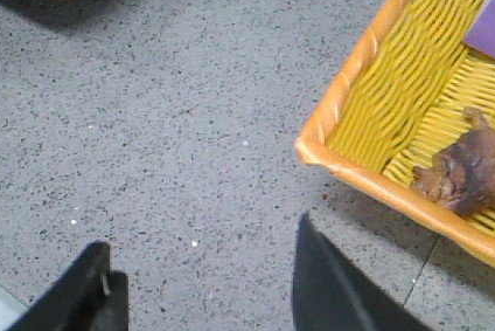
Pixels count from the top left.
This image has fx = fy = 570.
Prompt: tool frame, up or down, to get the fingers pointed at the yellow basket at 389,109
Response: down

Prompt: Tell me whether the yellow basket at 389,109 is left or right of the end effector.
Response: right

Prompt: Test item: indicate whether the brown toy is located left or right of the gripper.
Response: right

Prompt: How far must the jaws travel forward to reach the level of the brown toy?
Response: approximately 16.3 cm

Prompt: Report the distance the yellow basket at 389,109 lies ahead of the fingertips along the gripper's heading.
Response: approximately 20.2 cm

